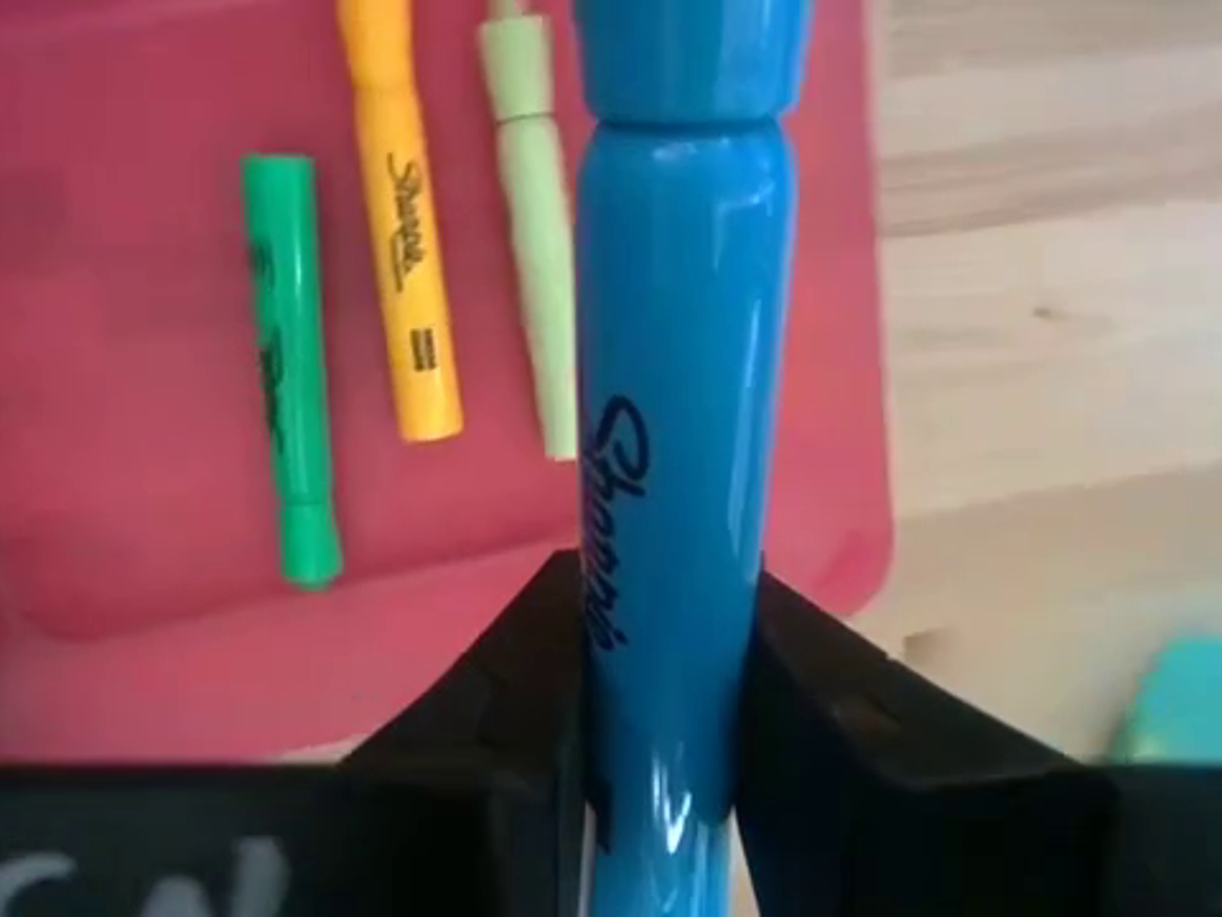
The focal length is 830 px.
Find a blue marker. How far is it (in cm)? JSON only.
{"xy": [693, 62], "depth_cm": 5.7}
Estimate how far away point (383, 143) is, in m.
0.21
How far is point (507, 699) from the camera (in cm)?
6.6
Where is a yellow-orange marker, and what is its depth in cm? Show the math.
Pixel: (383, 62)
Edge pixels: (370, 222), (433, 214)
Span in the image = √((433 - 370)² + (222 - 214)²) = 64 px
True span ≈ 1.6 cm
Distance = focal length · true span / span in the image = 830 · 1.6 / 64 = 20.8 cm
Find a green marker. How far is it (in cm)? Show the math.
Pixel: (281, 202)
Edge pixels: (276, 156), (312, 588)
Span in the image = √((312 - 276)² + (588 - 156)²) = 433 px
True span ≈ 11.6 cm
Distance = focal length · true span / span in the image = 830 · 11.6 / 433 = 22.2 cm
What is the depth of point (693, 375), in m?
0.06
